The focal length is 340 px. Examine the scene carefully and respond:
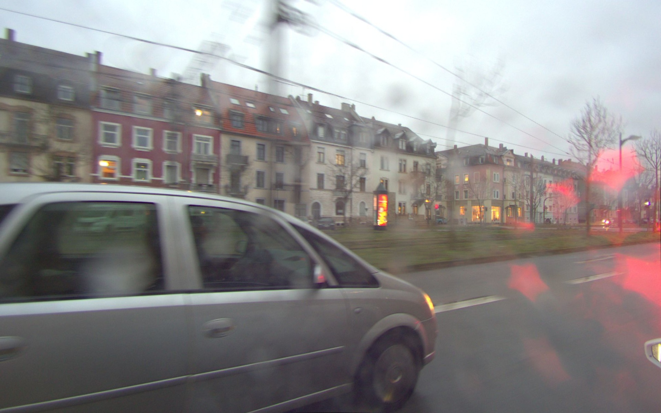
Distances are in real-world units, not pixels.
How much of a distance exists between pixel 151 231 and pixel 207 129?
129 feet

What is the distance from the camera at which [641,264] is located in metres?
10.7

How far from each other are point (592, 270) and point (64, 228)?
423 inches

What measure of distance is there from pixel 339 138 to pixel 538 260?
39.8 meters

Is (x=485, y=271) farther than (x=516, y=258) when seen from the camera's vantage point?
No

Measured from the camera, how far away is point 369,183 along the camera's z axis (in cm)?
5175

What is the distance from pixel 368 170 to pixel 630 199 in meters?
43.4

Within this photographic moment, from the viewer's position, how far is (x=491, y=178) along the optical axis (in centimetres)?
7138

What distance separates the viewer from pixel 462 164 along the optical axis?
75.5 m

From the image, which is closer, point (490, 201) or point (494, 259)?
point (494, 259)

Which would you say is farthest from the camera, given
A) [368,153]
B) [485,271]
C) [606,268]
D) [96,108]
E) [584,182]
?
[368,153]

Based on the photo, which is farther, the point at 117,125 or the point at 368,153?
the point at 368,153

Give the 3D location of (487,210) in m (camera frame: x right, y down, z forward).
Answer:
(32.21, 0.23, 70.79)

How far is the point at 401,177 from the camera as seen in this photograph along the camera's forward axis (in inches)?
2220

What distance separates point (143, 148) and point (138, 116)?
9.99ft

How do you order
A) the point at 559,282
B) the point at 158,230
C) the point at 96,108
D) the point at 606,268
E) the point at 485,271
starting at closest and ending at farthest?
the point at 158,230, the point at 559,282, the point at 485,271, the point at 606,268, the point at 96,108

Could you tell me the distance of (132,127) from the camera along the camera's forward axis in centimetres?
3384

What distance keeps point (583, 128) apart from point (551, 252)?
10.3 metres

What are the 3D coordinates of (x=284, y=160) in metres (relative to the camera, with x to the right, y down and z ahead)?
(-1.12, -1.07, 7.80)

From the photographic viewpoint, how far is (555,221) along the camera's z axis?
4188 cm

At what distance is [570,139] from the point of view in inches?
768

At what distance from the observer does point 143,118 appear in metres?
34.4

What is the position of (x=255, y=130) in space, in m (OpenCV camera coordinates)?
(-9.30, -9.16, 40.93)
